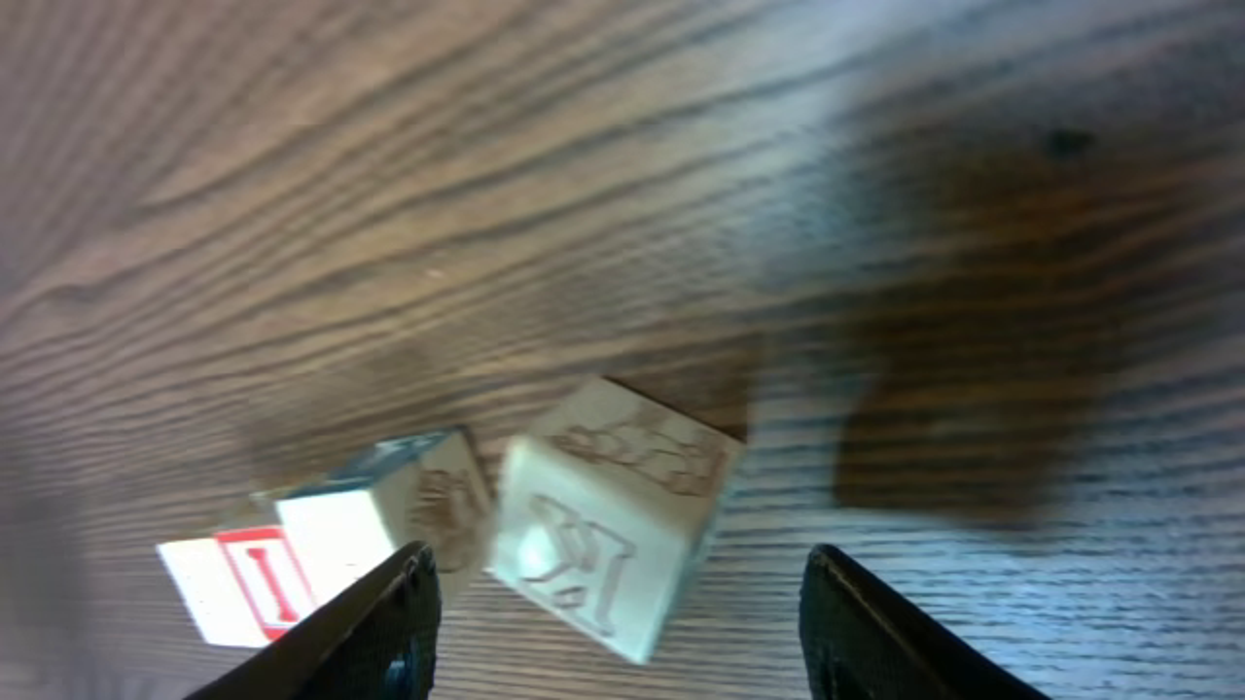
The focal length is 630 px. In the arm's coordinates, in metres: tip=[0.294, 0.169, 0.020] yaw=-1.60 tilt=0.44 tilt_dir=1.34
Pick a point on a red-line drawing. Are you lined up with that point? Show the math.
Red-line drawing: pixel (576, 584)
Going straight down, the gripper lands at: (615, 578)
Offset right in the image ≈ -0.007 m
Offset up in the image ≈ -0.003 m
Image right, in the arm's axes = (cos(yaw), sin(yaw)) = (cos(-1.60), sin(-1.60)) = (-0.029, -1.000)
Image up, in the arm's axes = (-sin(yaw), cos(yaw)) = (1.000, -0.029)
Move = offset right × image right + offset up × image up = -0.007 × (-0.029, -1.000) + (-0.003) × (1.000, -0.029) = (-0.003, 0.007) m
New position = tip + move = (0.294, 0.169) + (-0.003, 0.007) = (0.291, 0.176) m
Length of the move = √((-0.003)² + 0.007²) = 0.008 m
Lined up (within 0.02 m)? 0.008 < 0.02, so yes
